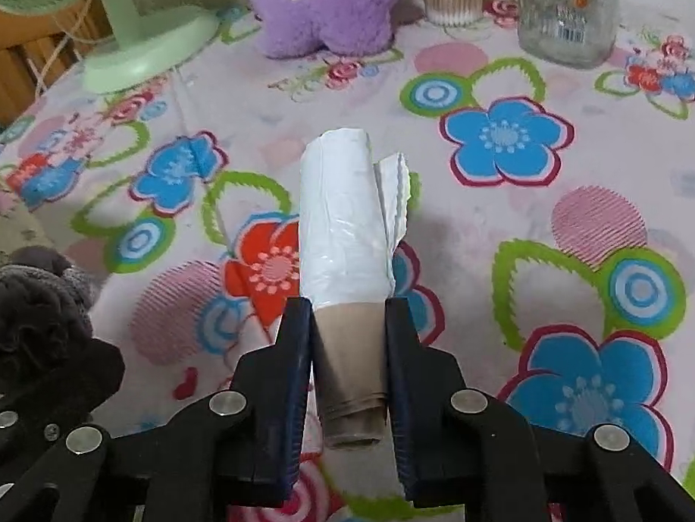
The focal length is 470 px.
**Question:** Estimate how far the white plastic-bag roll located at 345,222 lies from the flowered tablecloth located at 614,161 in the physical scene. In centimeters, please. Digits only.
**Answer:** 19.6

**Question:** Estimate the white plastic-bag roll located at 345,222's real width, not how big it looks in the image. In centimeters, please. Digits only.
**Answer:** 2.5

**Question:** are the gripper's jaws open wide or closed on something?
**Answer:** they're closed on the rolled-up item between them.

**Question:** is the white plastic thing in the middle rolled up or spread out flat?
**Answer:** rolled up

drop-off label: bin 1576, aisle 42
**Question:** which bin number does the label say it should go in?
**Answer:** the label says it goes in bin 1576.

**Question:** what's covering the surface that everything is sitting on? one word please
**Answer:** tablecloth

